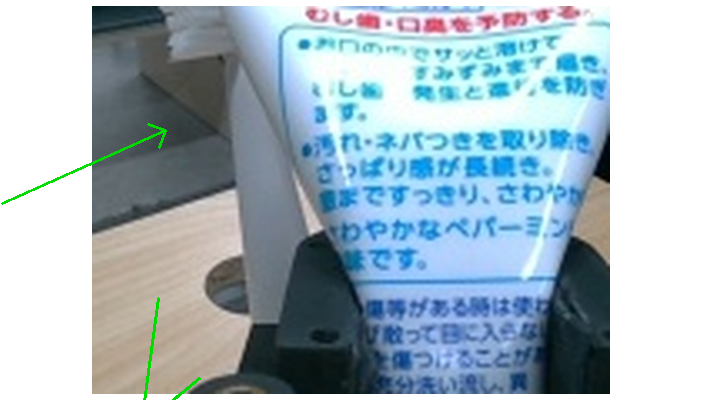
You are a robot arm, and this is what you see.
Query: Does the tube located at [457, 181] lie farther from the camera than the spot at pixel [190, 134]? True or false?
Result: false
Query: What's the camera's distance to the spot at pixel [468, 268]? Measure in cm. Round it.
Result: 8 cm
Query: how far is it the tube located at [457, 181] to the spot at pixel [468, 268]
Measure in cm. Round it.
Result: 1 cm
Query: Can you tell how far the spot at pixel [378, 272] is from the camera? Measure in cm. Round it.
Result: 9 cm
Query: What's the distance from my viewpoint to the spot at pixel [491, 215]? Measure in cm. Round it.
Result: 8 cm
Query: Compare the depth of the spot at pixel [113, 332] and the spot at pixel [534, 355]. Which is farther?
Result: the spot at pixel [113, 332]
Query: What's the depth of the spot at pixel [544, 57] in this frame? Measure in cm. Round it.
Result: 9 cm
